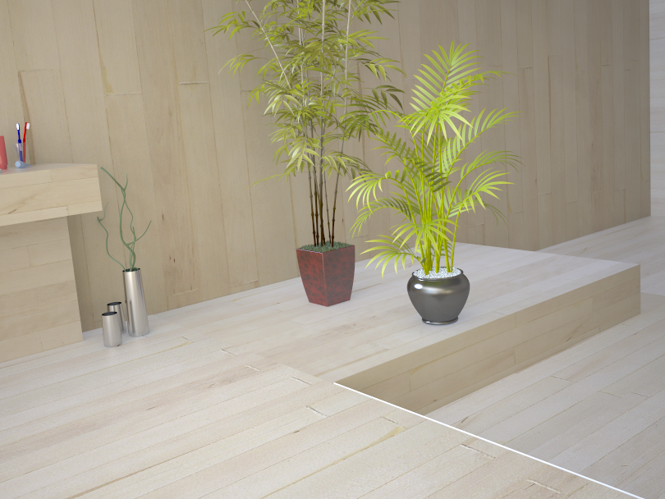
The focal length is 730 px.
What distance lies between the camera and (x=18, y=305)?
2.96 meters

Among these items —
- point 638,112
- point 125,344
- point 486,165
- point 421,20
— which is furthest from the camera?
point 638,112

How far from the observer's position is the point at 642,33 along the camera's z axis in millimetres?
6193

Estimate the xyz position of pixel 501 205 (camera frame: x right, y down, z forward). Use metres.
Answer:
(1.20, -0.31, 5.17)

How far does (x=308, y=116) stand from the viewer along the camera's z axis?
3314 millimetres

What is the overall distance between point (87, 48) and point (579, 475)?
2605 mm

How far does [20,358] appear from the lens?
9.80 feet

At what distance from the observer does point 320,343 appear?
114 inches

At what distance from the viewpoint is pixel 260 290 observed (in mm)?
3803

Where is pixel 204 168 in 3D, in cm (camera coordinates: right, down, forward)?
(-64, -40, 361)

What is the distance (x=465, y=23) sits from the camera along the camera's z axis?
4.74 m

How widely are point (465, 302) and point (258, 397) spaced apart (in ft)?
3.34

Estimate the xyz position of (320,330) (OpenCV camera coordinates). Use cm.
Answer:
(-5, 34, 306)

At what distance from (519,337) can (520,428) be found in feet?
1.95

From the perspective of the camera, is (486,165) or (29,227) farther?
(486,165)

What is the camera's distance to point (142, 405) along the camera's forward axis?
2.40 meters

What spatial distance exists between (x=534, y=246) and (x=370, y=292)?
231 centimetres

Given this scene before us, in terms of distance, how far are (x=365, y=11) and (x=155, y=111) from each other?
1.09m

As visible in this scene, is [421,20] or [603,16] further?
[603,16]

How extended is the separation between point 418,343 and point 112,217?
5.00 feet

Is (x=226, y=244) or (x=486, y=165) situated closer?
(x=226, y=244)

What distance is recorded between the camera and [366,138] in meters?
4.28

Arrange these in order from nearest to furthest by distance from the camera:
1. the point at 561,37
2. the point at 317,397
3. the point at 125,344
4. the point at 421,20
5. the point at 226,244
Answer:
1. the point at 317,397
2. the point at 125,344
3. the point at 226,244
4. the point at 421,20
5. the point at 561,37
